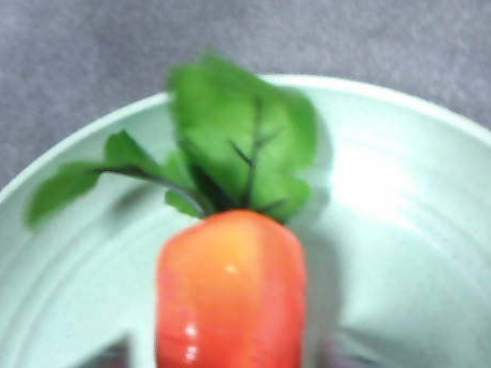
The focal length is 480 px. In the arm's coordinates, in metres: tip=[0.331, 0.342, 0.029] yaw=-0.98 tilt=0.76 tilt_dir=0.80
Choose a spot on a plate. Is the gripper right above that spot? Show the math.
Plate: pixel (431, 230)
Going straight down, the gripper lands at: (230, 344)
Gap right in the picture ≈ 0.058 m
Gap up in the picture ≈ 0.033 m
Picture right, in the arm's axes = (cos(yaw), sin(yaw)) = (cos(-0.98), sin(-0.98)) = (0.557, -0.830)
Picture up, in the arm's axes = (-sin(yaw), cos(yaw)) = (0.830, 0.557)
Move = gap right × picture right + gap up × picture up = 0.058 × (0.557, -0.830) + 0.033 × (0.830, 0.557) = (0.060, -0.030) m
New position = tip + move = (0.331, 0.342) + (0.060, -0.030) = (0.391, 0.312) m
Distance to move = √(0.060² + (-0.030)²) = 0.067 m
Lined up (within 0.02 m)? 0.067 ≥ 0.02, so no
